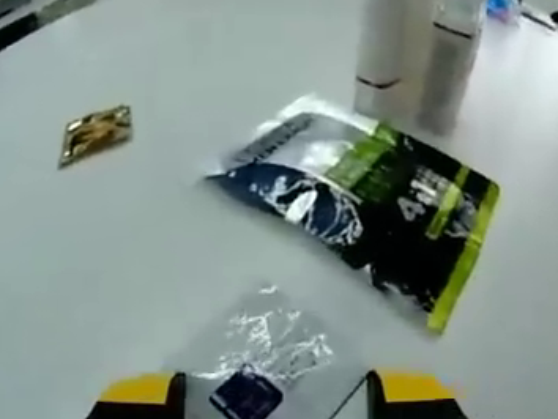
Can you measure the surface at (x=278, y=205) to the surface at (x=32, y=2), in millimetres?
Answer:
about 3181 millimetres
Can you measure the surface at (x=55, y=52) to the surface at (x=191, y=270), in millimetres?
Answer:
about 530 millimetres
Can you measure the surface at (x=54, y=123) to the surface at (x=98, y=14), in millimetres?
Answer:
about 531 millimetres
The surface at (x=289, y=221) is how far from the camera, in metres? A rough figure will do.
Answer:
about 0.17 metres
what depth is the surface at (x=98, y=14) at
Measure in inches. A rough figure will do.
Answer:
about 23 inches
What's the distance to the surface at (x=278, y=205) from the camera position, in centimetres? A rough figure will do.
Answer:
about 18 centimetres
